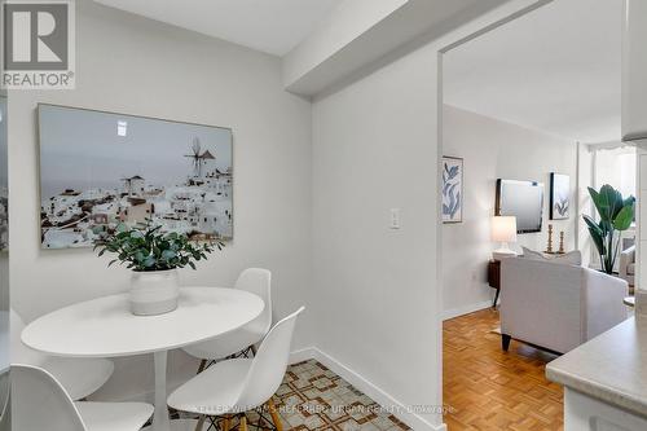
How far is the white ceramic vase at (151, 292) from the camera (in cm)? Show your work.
Opposite edges: (129, 292), (179, 292)
Real size ≈ 23.1 cm
Size in the image = 179 - 129 = 50 px
Focal length ≈ 330 px
Distance from the camera = focal length · real size / size in the image = 330 · 23.1 / 50 = 152.5 cm
